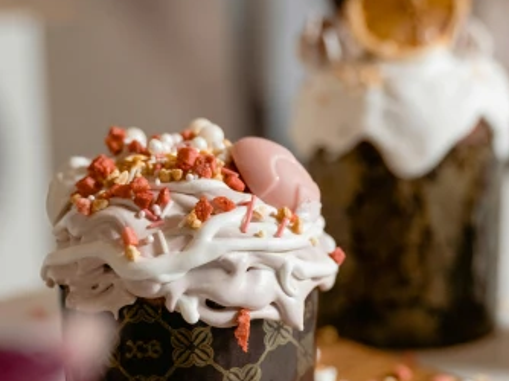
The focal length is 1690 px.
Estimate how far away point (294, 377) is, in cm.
48.0
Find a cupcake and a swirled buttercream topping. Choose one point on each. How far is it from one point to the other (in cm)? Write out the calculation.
Cupcake: at (404, 144), depth ~ 57.2 cm
Swirled buttercream topping: at (183, 232), depth ~ 46.1 cm
Difference across the image ~ 6.9 cm
Depth difference = 57.2 - 46.1 = 11.1 cm
Distance = sqrt(difference across the image**2 + depth difference**2) = sqrt(6.9**2 + 11.1**2) = 13.1 cm
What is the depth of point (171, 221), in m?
0.46
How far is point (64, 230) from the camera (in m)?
0.47
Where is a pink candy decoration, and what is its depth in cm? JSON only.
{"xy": [273, 174], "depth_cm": 48.1}
